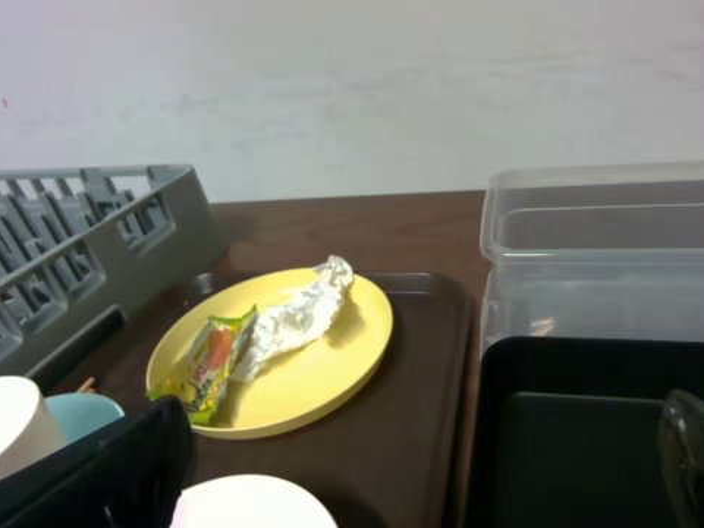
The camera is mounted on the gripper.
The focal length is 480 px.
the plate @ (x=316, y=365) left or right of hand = left
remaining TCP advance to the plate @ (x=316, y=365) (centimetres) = 22.0
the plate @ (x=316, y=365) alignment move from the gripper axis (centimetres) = 7.5 left and 14.8 down
